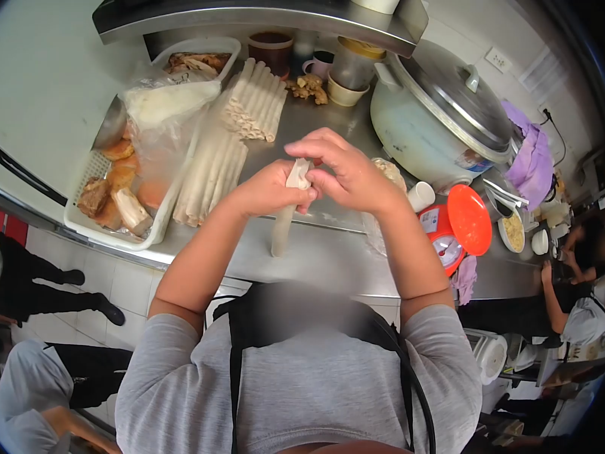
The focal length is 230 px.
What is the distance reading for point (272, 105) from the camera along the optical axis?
56.5cm

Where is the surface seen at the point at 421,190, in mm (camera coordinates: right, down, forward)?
(307, -90, 535)

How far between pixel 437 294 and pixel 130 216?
0.579 m

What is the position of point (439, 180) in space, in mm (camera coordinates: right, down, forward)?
(374, -122, 541)

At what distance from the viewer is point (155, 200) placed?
419 millimetres

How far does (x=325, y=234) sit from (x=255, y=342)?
35.8 cm

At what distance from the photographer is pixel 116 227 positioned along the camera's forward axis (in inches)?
16.08

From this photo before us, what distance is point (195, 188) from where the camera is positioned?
16.39 inches

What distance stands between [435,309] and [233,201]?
294 mm

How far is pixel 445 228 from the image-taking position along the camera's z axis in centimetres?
48.8

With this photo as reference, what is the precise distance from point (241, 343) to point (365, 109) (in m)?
0.710

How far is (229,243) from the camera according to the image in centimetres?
28.6

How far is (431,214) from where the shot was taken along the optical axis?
522 mm

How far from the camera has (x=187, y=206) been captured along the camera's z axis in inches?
15.85

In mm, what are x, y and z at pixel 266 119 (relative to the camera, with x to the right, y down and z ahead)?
(-88, -276, 546)

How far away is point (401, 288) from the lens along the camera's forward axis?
32.9cm

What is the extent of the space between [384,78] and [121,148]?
63.6cm

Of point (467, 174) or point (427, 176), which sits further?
point (427, 176)

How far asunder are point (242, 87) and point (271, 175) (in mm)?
356
